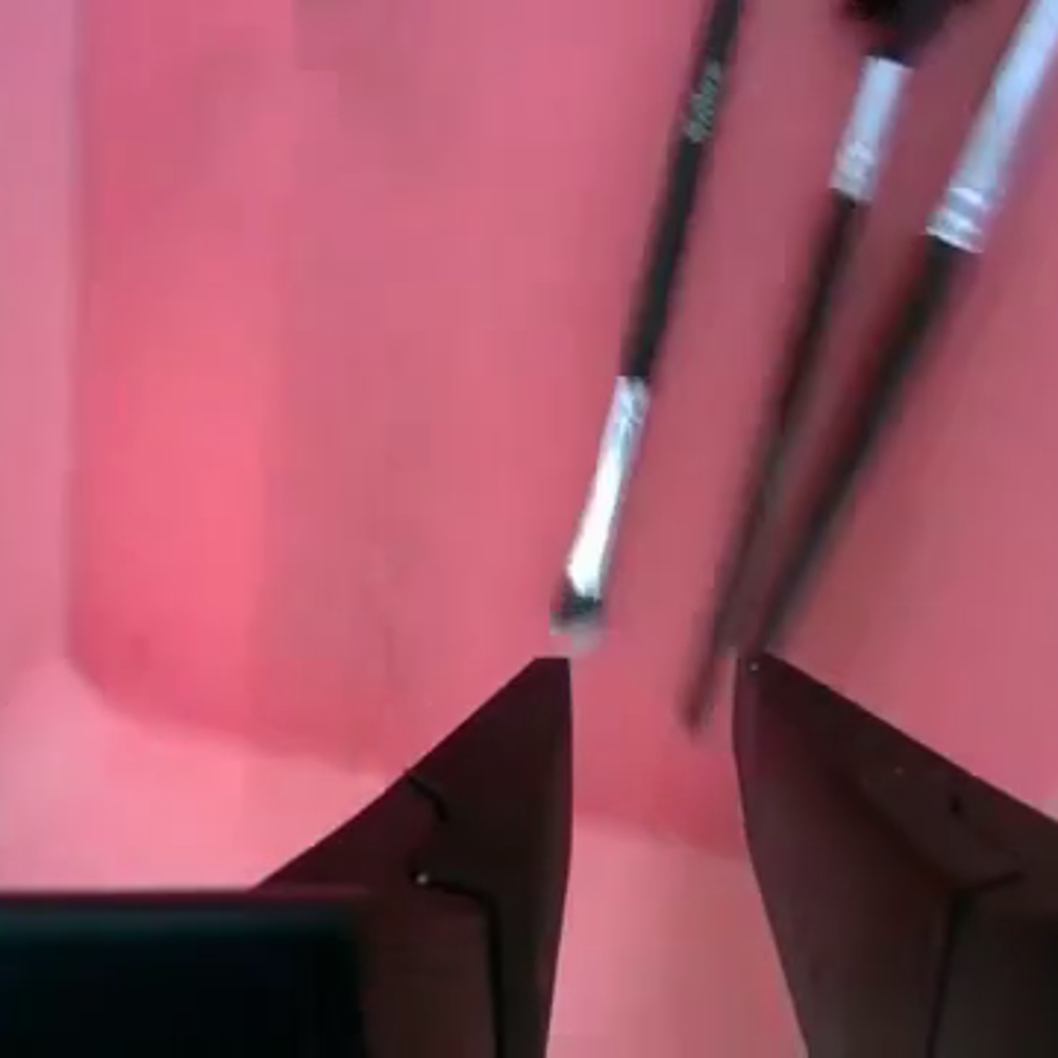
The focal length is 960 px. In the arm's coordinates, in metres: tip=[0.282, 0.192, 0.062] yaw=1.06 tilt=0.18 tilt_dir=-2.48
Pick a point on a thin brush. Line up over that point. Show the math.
Thin brush: at (589, 559)
Spot straight below the gripper: (699, 533)
Offset right in the image ≈ -0.021 m
Offset up in the image ≈ -0.005 m
Image right, in the arm's axes = (cos(yaw), sin(yaw)) = (cos(1.06), sin(1.06)) = (0.489, 0.872)
Image up, in the arm's axes = (-sin(yaw), cos(yaw)) = (-0.872, 0.489)
Move = offset right × image right + offset up × image up = -0.021 × (0.489, 0.872) + (-0.005) × (-0.872, 0.489) = (-0.006, -0.021) m
New position = tip + move = (0.282, 0.192) + (-0.006, -0.021) = (0.276, 0.171) m
Distance to move = √((-0.006)² + (-0.021)²) = 0.022 m
Lined up before moving (within 0.02 m)? 0.022 ≥ 0.02, so no
